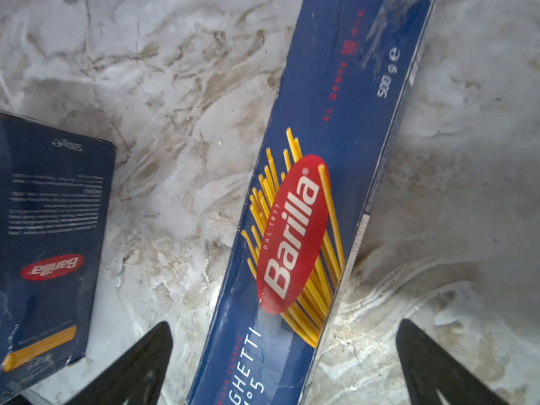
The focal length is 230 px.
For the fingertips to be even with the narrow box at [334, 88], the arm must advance 6.8 centimeters.
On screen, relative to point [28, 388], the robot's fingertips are higher.
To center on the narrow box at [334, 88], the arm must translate right.
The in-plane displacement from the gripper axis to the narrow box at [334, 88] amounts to 2.5 centimeters to the right and 8.4 centimeters up.
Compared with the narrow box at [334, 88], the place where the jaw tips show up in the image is lower.
